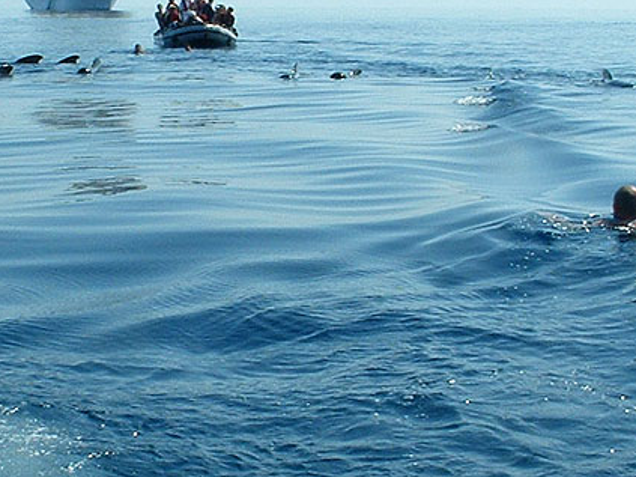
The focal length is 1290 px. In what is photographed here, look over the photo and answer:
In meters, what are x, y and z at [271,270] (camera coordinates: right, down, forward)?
(-0.56, 0.37, 15.38)

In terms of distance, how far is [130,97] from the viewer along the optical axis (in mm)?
40825

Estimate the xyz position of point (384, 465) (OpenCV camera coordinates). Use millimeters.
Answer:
(463, 1611, 9276)

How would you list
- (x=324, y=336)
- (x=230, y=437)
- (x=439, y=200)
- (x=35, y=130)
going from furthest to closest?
(x=35, y=130), (x=439, y=200), (x=324, y=336), (x=230, y=437)

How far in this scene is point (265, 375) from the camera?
1139 cm

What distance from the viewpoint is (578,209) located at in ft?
64.1

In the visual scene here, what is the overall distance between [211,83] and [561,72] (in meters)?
14.9

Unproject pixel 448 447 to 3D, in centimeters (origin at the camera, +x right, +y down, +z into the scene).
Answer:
(95, 153, 962)

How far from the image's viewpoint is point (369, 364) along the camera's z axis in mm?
11571

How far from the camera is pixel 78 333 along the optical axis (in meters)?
12.7

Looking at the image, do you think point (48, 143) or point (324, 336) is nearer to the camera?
point (324, 336)

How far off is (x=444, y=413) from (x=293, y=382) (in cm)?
144

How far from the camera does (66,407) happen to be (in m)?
10.4

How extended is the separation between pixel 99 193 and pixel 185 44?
143 feet

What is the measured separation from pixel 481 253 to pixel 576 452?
6.84m

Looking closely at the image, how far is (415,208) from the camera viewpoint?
65.4ft

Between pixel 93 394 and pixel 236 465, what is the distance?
198cm

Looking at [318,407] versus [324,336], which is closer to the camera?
[318,407]

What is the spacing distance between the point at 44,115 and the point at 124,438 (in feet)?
87.0

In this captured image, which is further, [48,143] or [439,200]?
[48,143]

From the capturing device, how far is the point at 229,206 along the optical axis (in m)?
20.1

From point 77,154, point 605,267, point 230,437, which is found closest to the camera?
point 230,437

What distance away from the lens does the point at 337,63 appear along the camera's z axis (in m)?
58.0
